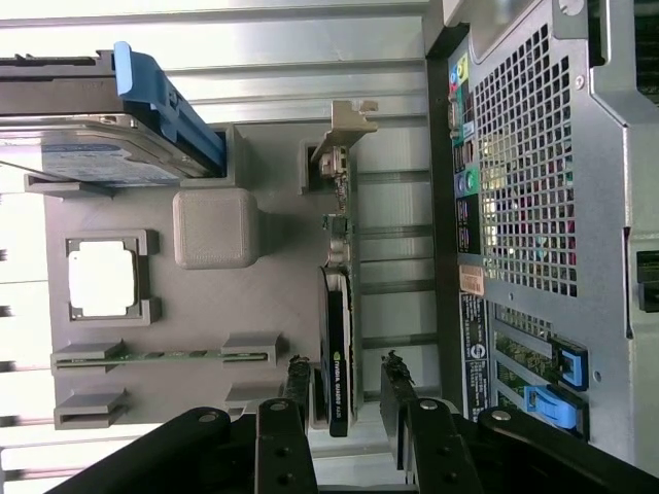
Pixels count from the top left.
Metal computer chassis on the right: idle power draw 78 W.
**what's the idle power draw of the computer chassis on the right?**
The chassis's idle power draw is 78 W.

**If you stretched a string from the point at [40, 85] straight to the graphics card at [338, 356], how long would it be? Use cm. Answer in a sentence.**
My estimate is 16.8 centimetres.

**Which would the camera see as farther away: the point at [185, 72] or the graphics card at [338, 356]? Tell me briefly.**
Looks like the point at [185, 72].

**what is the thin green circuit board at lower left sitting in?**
slotted grey holders

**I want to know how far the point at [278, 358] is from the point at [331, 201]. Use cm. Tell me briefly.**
roughly 11.8 centimetres

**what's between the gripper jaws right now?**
an NVIDIA Quadro graphics card

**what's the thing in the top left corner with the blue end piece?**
It's a hard drive with a blue plastic caddy or bracket.

